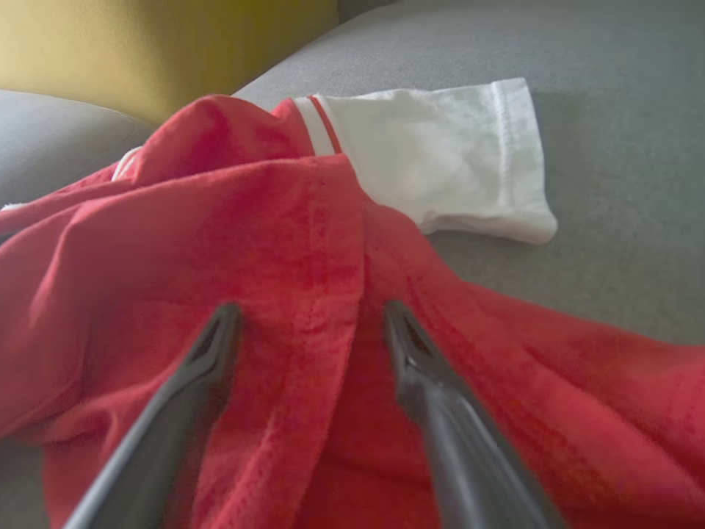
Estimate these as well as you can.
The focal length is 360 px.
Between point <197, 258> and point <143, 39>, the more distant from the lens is point <143, 39>.
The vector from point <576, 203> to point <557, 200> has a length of 0.8 centimeters.
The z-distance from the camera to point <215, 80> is 41.4 centimeters.
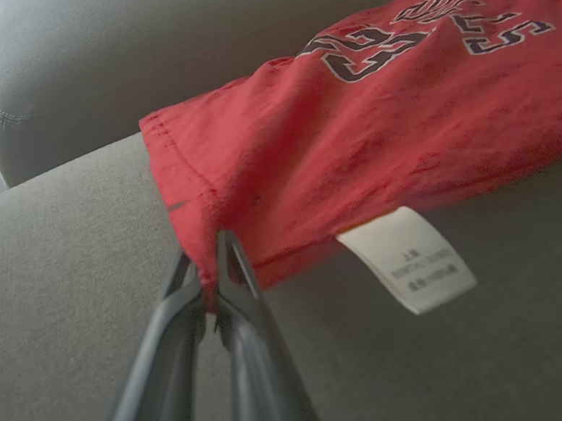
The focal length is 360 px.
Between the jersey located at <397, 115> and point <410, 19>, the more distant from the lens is point <410, 19>.
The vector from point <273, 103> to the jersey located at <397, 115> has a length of 6.1 centimeters.
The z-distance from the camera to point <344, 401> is 13.4 centimeters.
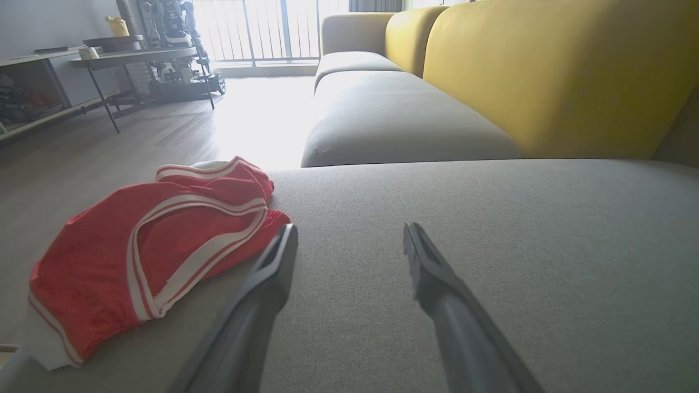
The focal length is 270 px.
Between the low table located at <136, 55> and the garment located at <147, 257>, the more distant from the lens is the low table.
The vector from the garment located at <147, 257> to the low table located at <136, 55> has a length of 213.0 centimeters.
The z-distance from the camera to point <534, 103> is 65.9 centimeters.
